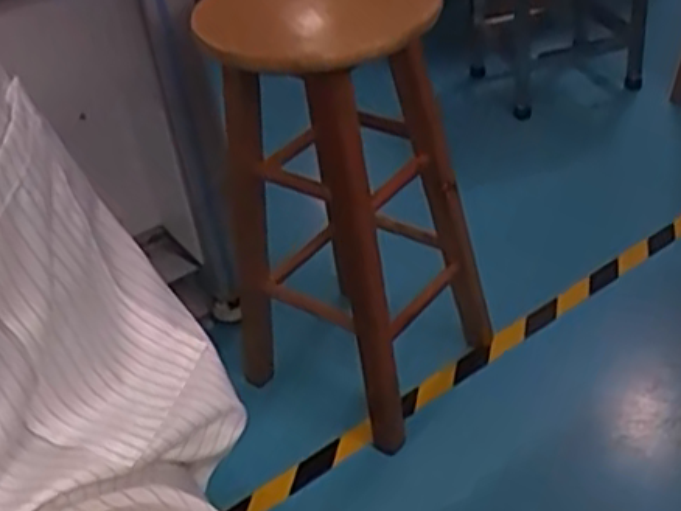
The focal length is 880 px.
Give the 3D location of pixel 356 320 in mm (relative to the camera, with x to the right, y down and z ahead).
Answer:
(22, 89, 1186)

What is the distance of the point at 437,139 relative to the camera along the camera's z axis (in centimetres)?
115.6

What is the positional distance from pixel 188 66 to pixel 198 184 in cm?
17.6

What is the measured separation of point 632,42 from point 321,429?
1.451m

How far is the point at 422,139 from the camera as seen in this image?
116.9 cm

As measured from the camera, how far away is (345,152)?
1.037 metres

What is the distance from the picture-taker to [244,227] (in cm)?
122.1

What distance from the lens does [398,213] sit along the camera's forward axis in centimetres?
138.3

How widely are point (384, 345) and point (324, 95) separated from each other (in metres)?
0.344

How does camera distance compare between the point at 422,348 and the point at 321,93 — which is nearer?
the point at 321,93

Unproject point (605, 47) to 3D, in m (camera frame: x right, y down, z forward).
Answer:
(0.722, -0.568, 2.364)

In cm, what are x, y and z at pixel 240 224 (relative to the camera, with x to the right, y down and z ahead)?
(-13.9, -4.3, 122.4)

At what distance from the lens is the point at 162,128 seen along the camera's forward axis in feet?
4.130

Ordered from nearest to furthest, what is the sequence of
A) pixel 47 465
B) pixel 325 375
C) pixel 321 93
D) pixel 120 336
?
pixel 47 465 < pixel 120 336 < pixel 321 93 < pixel 325 375

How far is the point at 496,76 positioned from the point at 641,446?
3.852 ft

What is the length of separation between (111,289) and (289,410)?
1.106 meters

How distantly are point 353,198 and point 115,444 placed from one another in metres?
0.771

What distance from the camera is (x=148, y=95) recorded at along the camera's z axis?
49.09 inches

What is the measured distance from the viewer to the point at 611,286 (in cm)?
170.1

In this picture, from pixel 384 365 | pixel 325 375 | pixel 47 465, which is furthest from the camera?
pixel 325 375

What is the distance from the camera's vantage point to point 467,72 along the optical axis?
7.725ft

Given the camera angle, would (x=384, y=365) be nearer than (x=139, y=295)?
No

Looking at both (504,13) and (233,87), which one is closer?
(233,87)
